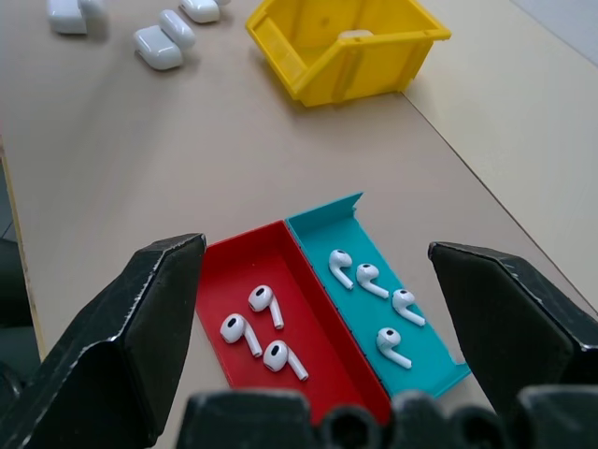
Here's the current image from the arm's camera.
Measured from the camera, the closer of point <390, 29> and the earbuds at pixel <262, 304> is the earbuds at pixel <262, 304>.
Measured from the camera, the closer of point <406, 133> and point <502, 283> is point <502, 283>.
Measured from the camera, the closer of point <170, 154> and point <428, 165> is point <170, 154>.
Measured from the camera, the closer of point <326, 80> and point <75, 138> is point <75, 138>.
Between point <428, 165> and point <75, 138>, the distance is 32 centimeters.
